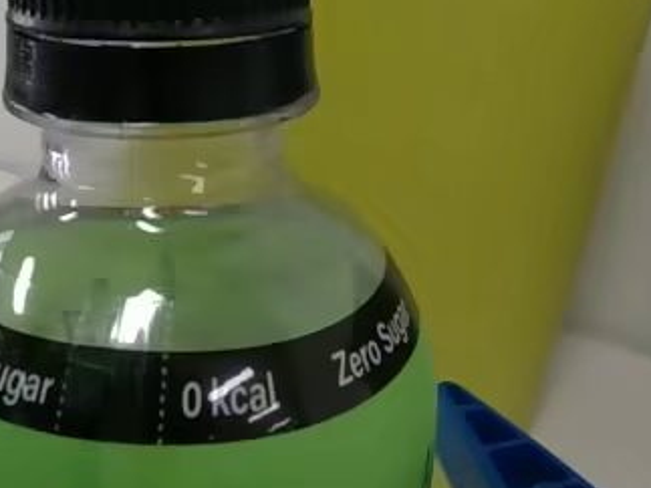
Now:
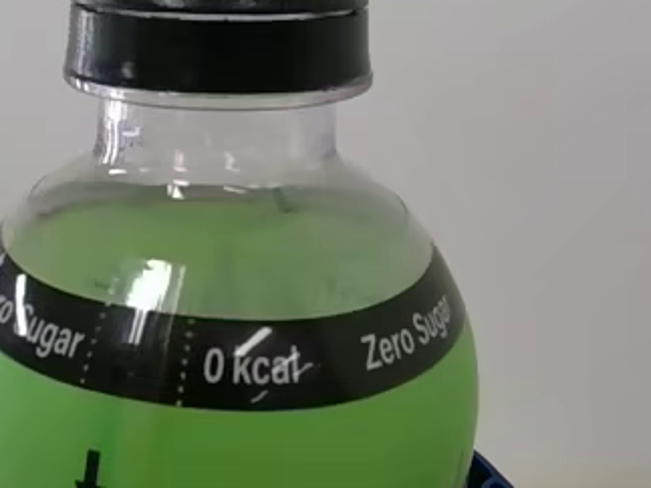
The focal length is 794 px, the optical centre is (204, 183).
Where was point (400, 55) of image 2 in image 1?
out of view
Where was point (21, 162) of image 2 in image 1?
out of view
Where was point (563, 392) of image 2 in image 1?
out of view
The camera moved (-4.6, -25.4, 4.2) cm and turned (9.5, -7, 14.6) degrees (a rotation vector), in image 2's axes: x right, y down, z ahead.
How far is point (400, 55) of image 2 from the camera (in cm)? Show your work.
Same point in image 1: out of view, so can't triangulate
Estimated depth ≈ 31.1 cm
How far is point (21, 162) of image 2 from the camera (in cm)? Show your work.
Same point in image 1: out of view, so can't triangulate
Estimated depth ≈ 48.6 cm
